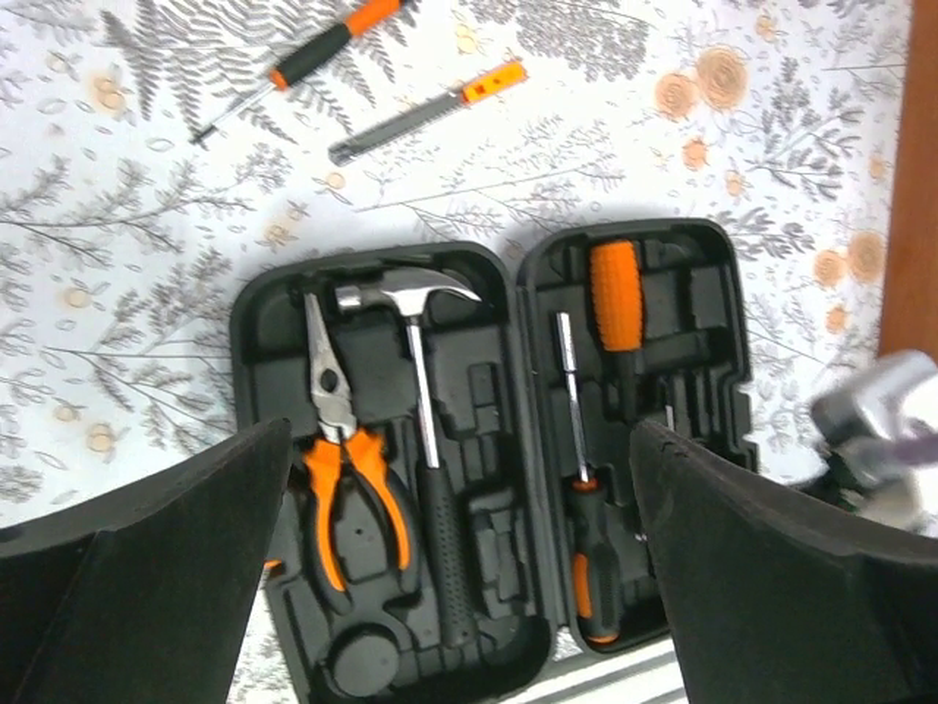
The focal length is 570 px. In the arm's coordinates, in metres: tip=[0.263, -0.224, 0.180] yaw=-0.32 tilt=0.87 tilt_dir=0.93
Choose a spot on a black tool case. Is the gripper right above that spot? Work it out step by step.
Black tool case: pixel (493, 360)
Where the gripper would land: (362, 379)
Gap right in the image ≈ 0.070 m
Gap up in the image ≈ 0.008 m
Image right, in the arm's axes = (cos(yaw), sin(yaw)) = (cos(-0.32), sin(-0.32)) = (0.949, -0.315)
Image up, in the arm's axes = (-sin(yaw), cos(yaw)) = (0.315, 0.949)
Move = gap right × image right + gap up × image up = 0.070 × (0.949, -0.315) + 0.008 × (0.315, 0.949) = (0.069, -0.014) m
Target = tip + move = (0.263, -0.224) + (0.069, -0.014) = (0.332, -0.238) m
Distance to move = √(0.069² + (-0.014)²) = 0.070 m
Lined up (within 0.02 m)? 0.070 ≥ 0.02, so no
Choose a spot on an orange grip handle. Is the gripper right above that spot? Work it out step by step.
Orange grip handle: pixel (509, 74)
Where the gripper would land: (362, 379)
Gap right in the image ≈ 0.086 m
Gap up in the image ≈ 0.169 m
Image right, in the arm's axes = (cos(yaw), sin(yaw)) = (cos(-0.32), sin(-0.32)) = (0.949, -0.315)
Image up, in the arm's axes = (-sin(yaw), cos(yaw)) = (0.315, 0.949)
Move = gap right × image right + gap up × image up = 0.086 × (0.949, -0.315) + 0.169 × (0.315, 0.949) = (0.135, 0.133) m
Target = tip + move = (0.263, -0.224) + (0.135, 0.133) = (0.398, -0.091) m
Distance to move = √(0.135² + 0.133²) = 0.190 m
Lined up (within 0.02 m)? 0.190 ≥ 0.02, so no
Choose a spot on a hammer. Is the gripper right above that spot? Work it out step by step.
Hammer: pixel (405, 289)
Where the gripper would land: (362, 379)
Gap right in the image ≈ 0.022 m
Gap up in the image ≈ 0.045 m
Image right, in the arm's axes = (cos(yaw), sin(yaw)) = (cos(-0.32), sin(-0.32)) = (0.949, -0.315)
Image up, in the arm's axes = (-sin(yaw), cos(yaw)) = (0.315, 0.949)
Move = gap right × image right + gap up × image up = 0.022 × (0.949, -0.315) + 0.045 × (0.315, 0.949) = (0.035, 0.036) m
Target = tip + move = (0.263, -0.224) + (0.035, 0.036) = (0.298, -0.188) m
Distance to move = √(0.035² + 0.036²) = 0.050 m
Lined up (within 0.02 m)? 0.050 ≥ 0.02, so no
